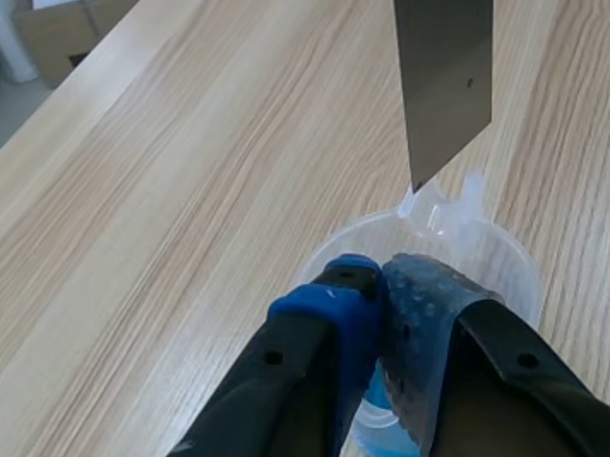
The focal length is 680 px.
Of the two, the spot at [28, 5] and the spot at [180, 319], the farther is the spot at [28, 5].
The range from the camera to the spot at [40, 408] is 35.8 centimeters.
The segment joining the spot at [40, 408] and the spot at [329, 348] has a length of 30.6 centimeters.
The spot at [235, 433] is at a depth of 7.6 centimeters.
The photo places the spot at [329, 348] at a depth of 10.2 centimeters.
The camera sees the spot at [297, 98] at a depth of 51.5 centimeters.
Looking through the camera, the spot at [276, 273] is about 39.2 centimeters away.
